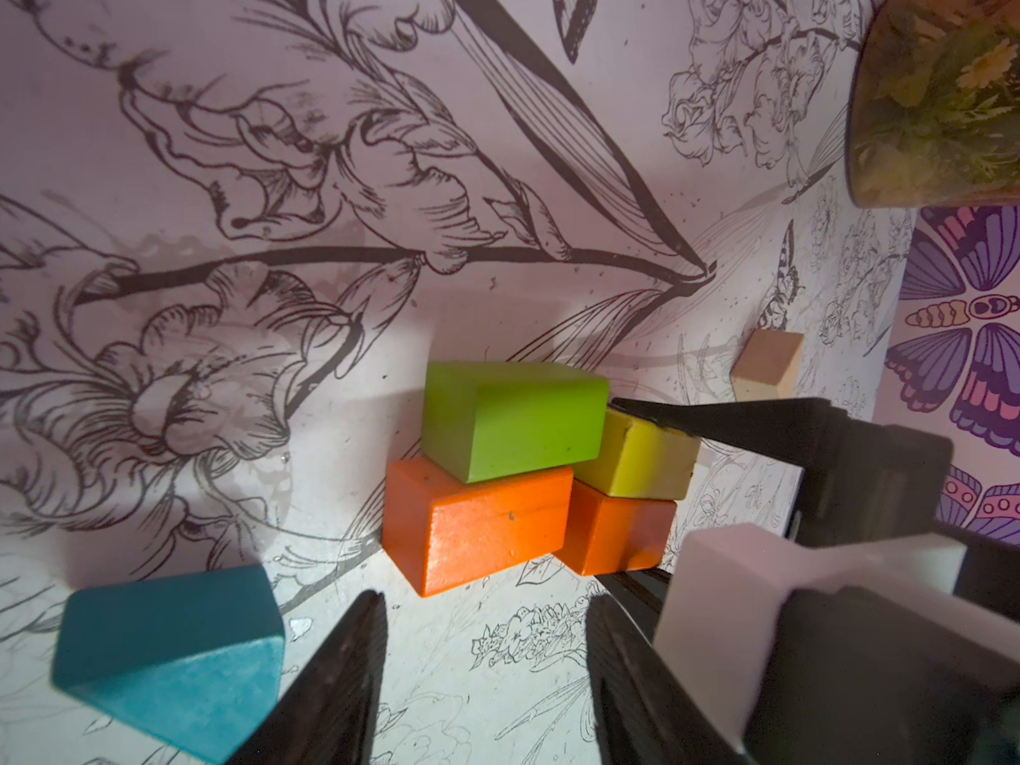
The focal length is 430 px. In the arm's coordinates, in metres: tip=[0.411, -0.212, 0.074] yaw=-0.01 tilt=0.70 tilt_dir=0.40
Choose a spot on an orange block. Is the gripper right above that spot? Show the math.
Orange block: at (480, 523)
Where the gripper would land: (407, 535)
Error right in the picture ~ 0.021 m
Error up in the picture ~ 0.000 m
Picture right, in the arm's axes = (cos(yaw), sin(yaw)) = (cos(-0.01), sin(-0.01)) = (1.000, -0.010)
Picture up, in the arm's axes = (-sin(yaw), cos(yaw)) = (0.010, 1.000)
Move = error right * picture right + error up * picture up = 0.021 * (1.000, -0.010) + 0.000 * (0.010, 1.000) = (0.021, 0.000) m
Goal = tip + move = (0.411, -0.212) + (0.021, 0.000) = (0.432, -0.212) m
Distance to move = sqrt(0.021**2 + 0.000**2) = 0.021 m
Lined up (within 0.02 m)? 0.021 >= 0.02, so no
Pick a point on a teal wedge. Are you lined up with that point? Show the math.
Teal wedge: at (170, 655)
Where the gripper would land: (407, 535)
Error right in the picture ~ -0.057 m
Error up in the picture ~ -0.003 m
Picture right, in the arm's axes = (cos(yaw), sin(yaw)) = (cos(-0.01), sin(-0.01)) = (1.000, -0.010)
Picture up, in the arm's axes = (-sin(yaw), cos(yaw)) = (0.010, 1.000)
Move = error right * picture right + error up * picture up = -0.057 * (1.000, -0.010) + (-0.003) * (0.010, 1.000) = (-0.057, -0.002) m
Goal = tip + move = (0.411, -0.212) + (-0.057, -0.002) = (0.354, -0.214) m
Distance to move = sqrt((-0.057)**2 + (-0.002)**2) = 0.057 m
Lined up (within 0.02 m)? 0.057 >= 0.02, so no
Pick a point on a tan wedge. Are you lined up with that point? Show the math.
Tan wedge: at (766, 364)
Where the gripper would land: (407, 535)
Error right in the picture ~ 0.254 m
Error up in the picture ~ 0.019 m
Picture right, in the arm's axes = (cos(yaw), sin(yaw)) = (cos(-0.01), sin(-0.01)) = (1.000, -0.010)
Picture up, in the arm's axes = (-sin(yaw), cos(yaw)) = (0.010, 1.000)
Move = error right * picture right + error up * picture up = 0.254 * (1.000, -0.010) + 0.019 * (0.010, 1.000) = (0.254, 0.016) m
Goal = tip + move = (0.411, -0.212) + (0.254, 0.016) = (0.665, -0.196) m
Distance to move = sqrt(0.254**2 + 0.016**2) = 0.255 m
Lined up (within 0.02 m)? 0.255 >= 0.02, so no
